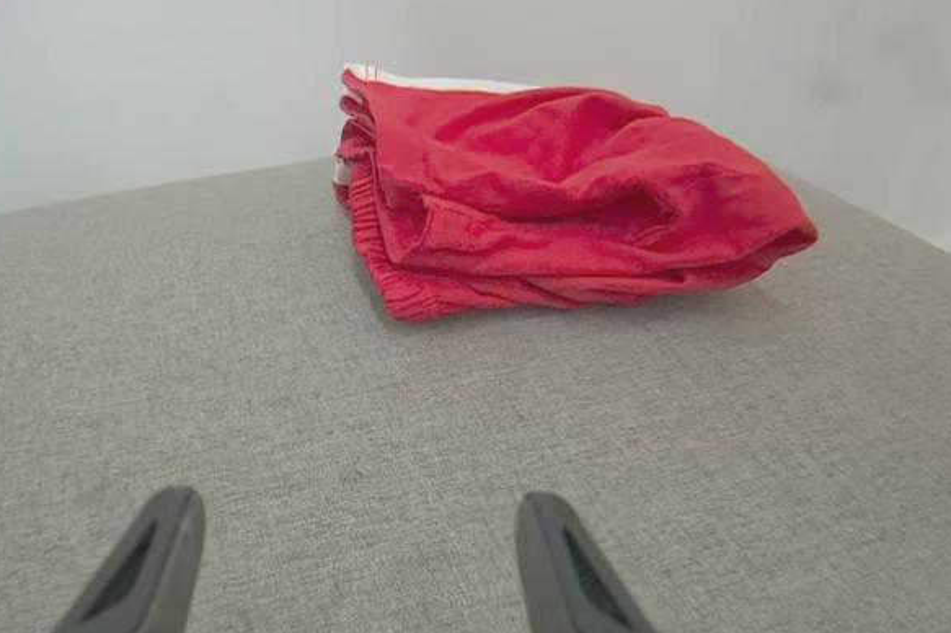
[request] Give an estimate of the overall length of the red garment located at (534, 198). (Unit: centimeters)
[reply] about 16.2 cm
